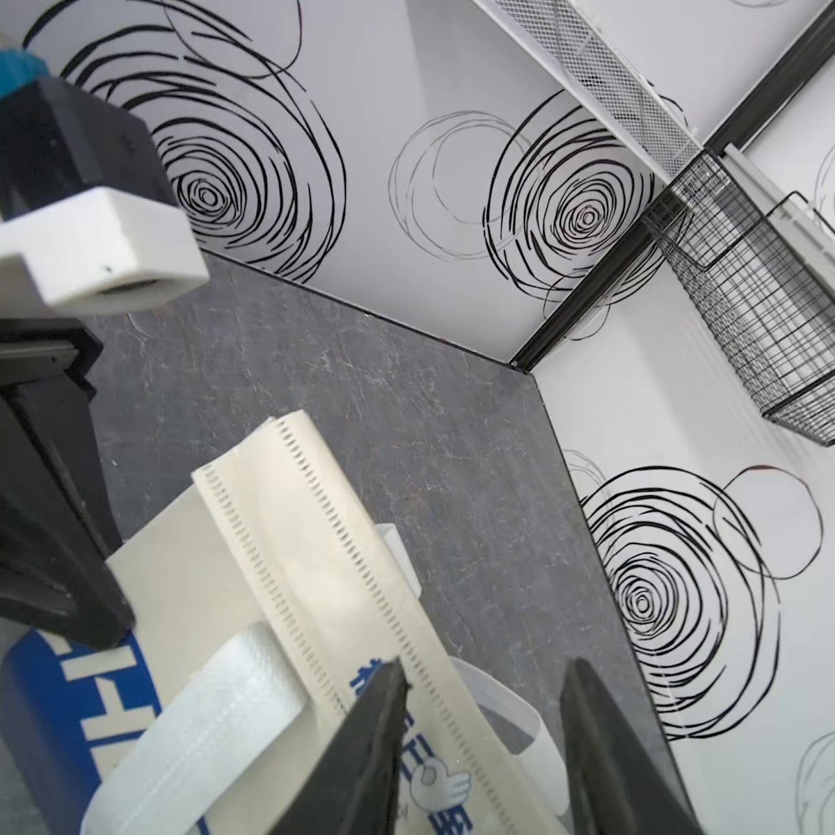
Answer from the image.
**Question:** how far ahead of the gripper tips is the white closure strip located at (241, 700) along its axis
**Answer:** 1.2 centimetres

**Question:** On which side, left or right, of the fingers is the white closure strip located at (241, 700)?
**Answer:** left

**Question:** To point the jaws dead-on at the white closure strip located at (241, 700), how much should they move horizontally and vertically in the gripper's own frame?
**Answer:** 6.2 centimetres to the left, 2.5 centimetres down

